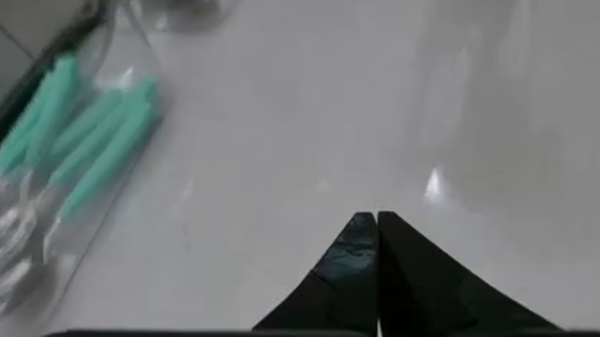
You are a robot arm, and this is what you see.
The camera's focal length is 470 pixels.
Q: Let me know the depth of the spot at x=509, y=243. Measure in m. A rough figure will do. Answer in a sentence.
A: The depth is 0.26 metres.
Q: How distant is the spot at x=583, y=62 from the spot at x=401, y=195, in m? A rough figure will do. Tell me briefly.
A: About 0.16 metres, straight-line.
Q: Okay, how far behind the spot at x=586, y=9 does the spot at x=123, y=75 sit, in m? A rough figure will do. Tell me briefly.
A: by 0.09 metres
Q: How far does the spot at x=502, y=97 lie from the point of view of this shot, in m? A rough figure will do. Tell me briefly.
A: 0.32 metres from the camera.
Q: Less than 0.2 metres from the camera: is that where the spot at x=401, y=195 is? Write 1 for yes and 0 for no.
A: 0
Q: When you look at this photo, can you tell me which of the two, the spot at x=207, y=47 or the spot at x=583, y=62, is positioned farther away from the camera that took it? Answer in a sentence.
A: The spot at x=207, y=47 sits farther back.
